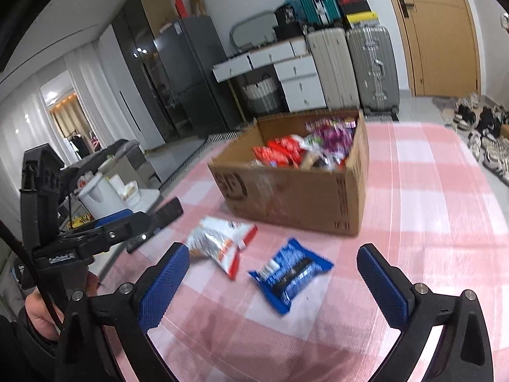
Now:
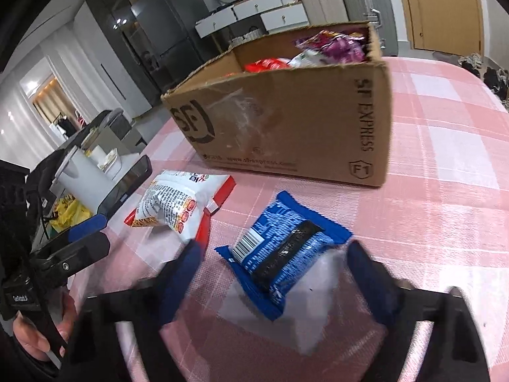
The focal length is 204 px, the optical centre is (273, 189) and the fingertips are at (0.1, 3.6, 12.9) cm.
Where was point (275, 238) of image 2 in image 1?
[287, 266]
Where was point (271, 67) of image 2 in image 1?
[287, 147]
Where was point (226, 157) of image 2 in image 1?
[252, 211]
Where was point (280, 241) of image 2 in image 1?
[290, 268]
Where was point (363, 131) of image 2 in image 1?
[341, 205]
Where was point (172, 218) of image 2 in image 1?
[215, 251]
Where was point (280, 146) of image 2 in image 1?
[291, 210]
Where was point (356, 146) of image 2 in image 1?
[338, 213]
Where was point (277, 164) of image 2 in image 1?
[288, 220]
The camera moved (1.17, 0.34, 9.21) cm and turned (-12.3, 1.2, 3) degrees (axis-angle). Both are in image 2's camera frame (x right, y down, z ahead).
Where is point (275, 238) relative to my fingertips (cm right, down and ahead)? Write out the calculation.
Match in image 1: (287, 266)
Lens distortion: too large to triangulate
Depth by eye ~ 12.6 cm
Right of the camera = (x - centre x) * depth / focal length = (275 - 273) * 12.6 / 204 = 0.1 cm
Down from the camera = (y - centre y) * depth / focal length = (238 - 189) * 12.6 / 204 = 3.0 cm
From the fingertips = (right, down, depth) - fingertips = (0.1, 3.0, 12.6) - (0.1, 3.6, 12.9) = (0.0, -0.6, -0.3) cm
Would closing now pinch that exact spot? yes
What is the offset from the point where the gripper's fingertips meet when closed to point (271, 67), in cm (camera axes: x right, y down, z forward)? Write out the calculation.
Match in image 1: (287, 147)
Lens distortion: too large to triangulate
Depth by eye ~ 19.3 cm
Right of the camera ~ -0.2 cm
Down from the camera ~ -13.3 cm
From the fingertips = (right, down, depth) - fingertips = (-0.2, -13.3, 19.3) - (0.1, 3.6, 12.9) = (-0.3, -16.9, 6.4) cm
Would closing now pinch that exact spot? no
